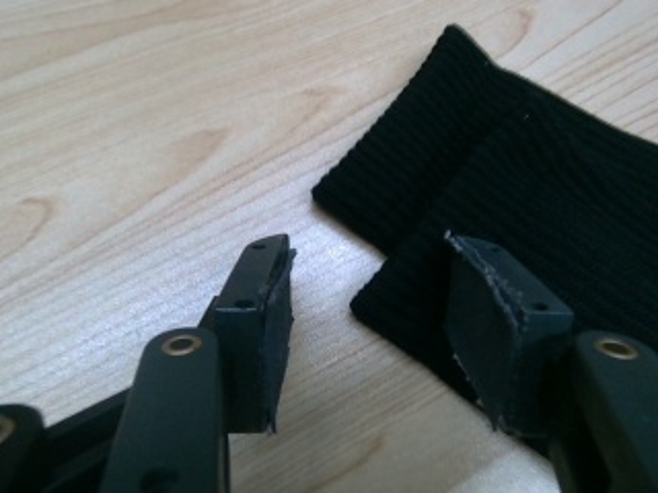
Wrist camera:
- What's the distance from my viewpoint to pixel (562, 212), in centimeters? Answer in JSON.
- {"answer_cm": 10.5}
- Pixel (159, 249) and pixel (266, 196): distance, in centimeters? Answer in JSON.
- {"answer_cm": 3.2}
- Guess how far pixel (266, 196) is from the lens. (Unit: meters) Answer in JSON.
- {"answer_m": 0.124}
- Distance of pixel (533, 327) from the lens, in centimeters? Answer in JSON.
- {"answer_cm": 6.9}
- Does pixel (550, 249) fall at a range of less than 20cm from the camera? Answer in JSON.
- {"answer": true}
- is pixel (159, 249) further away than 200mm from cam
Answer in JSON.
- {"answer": false}
